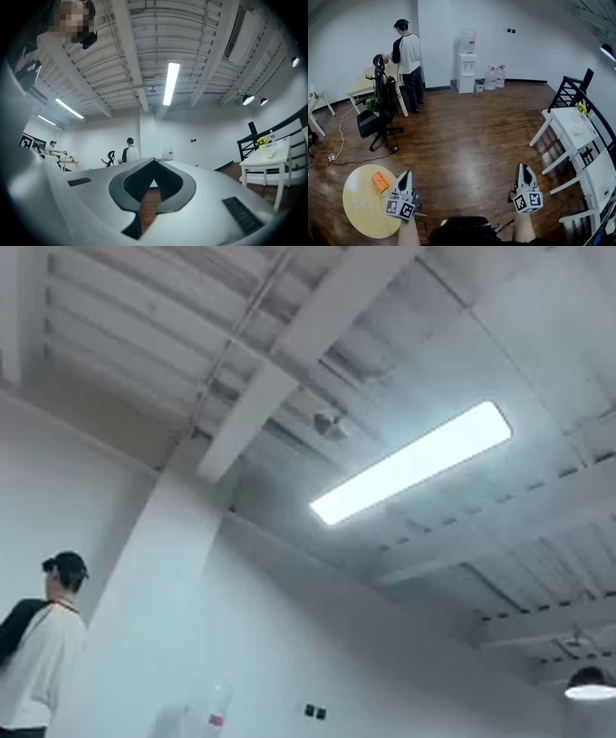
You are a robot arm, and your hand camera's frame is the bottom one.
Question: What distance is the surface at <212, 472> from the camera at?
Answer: 8.0 ft

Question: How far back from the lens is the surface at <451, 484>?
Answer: 8.3 ft

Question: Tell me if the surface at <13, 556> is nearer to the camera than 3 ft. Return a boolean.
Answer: false

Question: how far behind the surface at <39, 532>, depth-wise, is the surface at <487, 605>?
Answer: 5.4 ft

